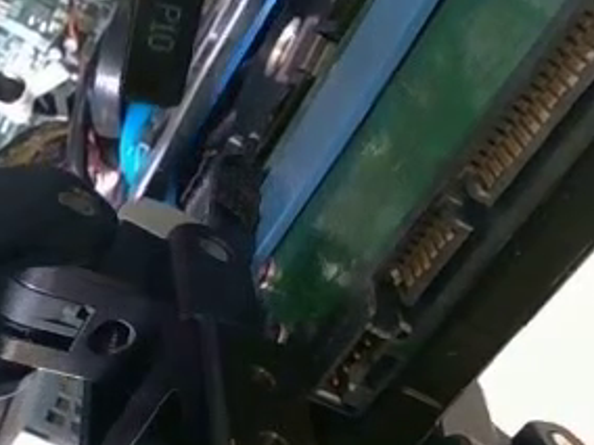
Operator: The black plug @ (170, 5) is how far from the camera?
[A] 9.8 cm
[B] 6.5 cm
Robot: A
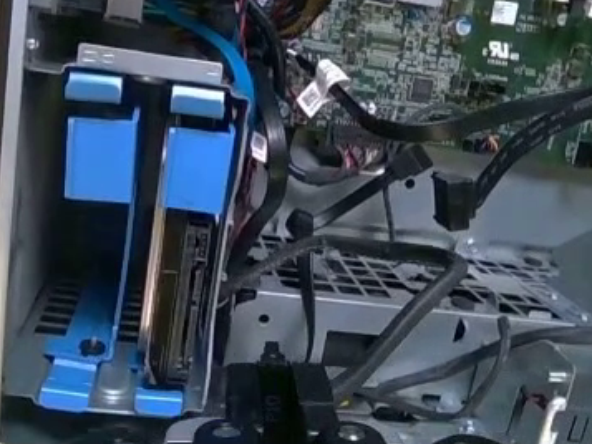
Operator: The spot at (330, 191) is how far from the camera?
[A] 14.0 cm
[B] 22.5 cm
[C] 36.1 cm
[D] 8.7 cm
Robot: C
